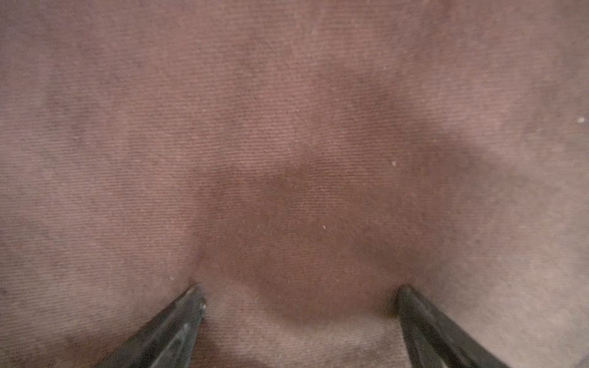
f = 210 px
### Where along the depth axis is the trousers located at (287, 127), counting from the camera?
8.8cm.

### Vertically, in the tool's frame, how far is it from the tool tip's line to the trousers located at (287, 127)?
6.8cm up.

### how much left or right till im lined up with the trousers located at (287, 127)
0.4cm left.

